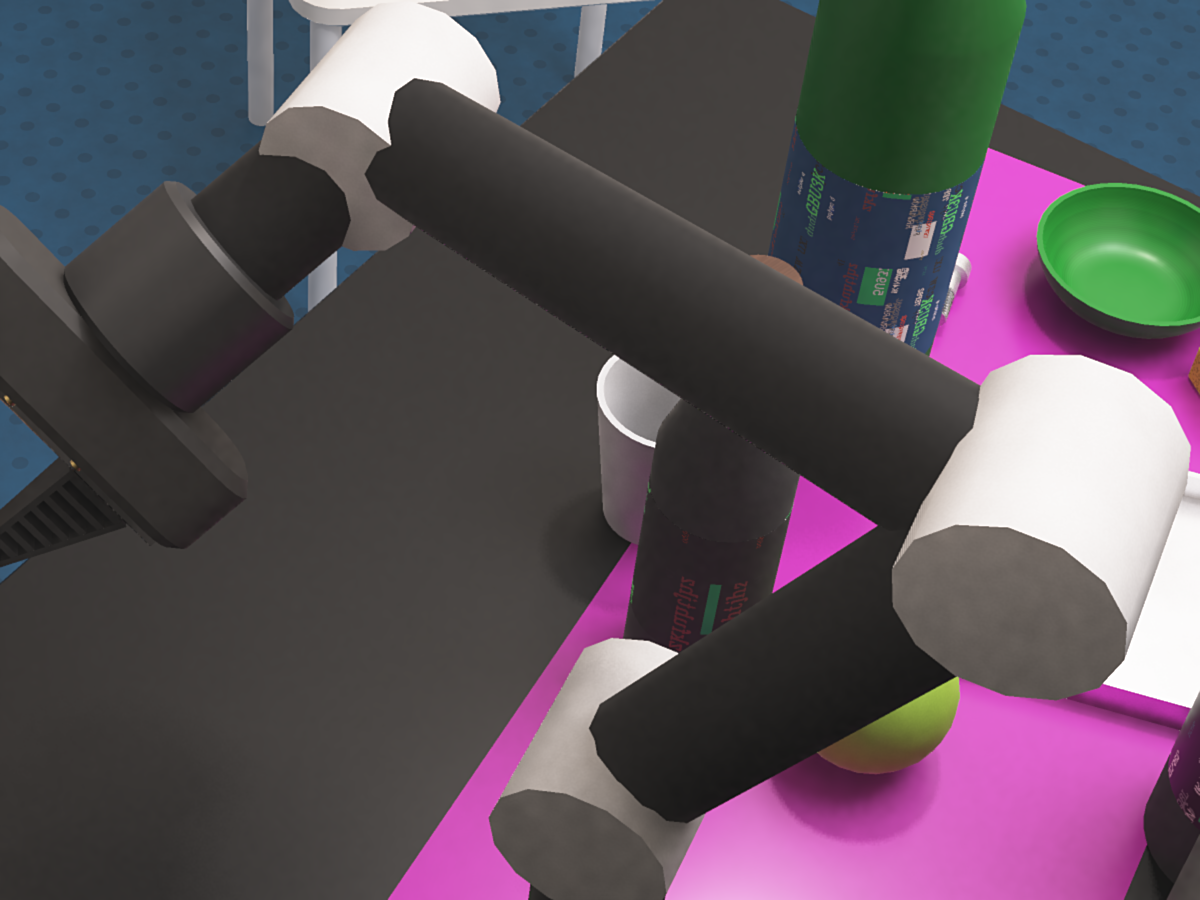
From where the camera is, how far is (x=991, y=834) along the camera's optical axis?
3.325ft

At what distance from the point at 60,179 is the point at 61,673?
165.5cm

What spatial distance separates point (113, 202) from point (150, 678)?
1.626 metres

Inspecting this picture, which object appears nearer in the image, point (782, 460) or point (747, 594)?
point (782, 460)

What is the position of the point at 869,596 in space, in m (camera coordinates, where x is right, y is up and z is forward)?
(0.074, -0.040, 0.656)

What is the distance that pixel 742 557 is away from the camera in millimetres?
967

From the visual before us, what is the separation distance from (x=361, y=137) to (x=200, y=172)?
184.4 centimetres

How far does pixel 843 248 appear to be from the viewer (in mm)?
1081

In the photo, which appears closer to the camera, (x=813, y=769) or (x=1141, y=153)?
(x=813, y=769)

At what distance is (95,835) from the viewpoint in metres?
0.972

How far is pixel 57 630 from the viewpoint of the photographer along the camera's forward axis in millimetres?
1040

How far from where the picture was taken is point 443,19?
860mm

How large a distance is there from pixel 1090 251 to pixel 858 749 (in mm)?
389

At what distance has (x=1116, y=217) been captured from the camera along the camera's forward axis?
126.9 cm

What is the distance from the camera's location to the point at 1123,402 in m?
0.627

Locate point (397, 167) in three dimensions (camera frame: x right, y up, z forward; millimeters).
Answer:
(-69, 97, 816)

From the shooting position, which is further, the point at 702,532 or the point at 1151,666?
the point at 1151,666
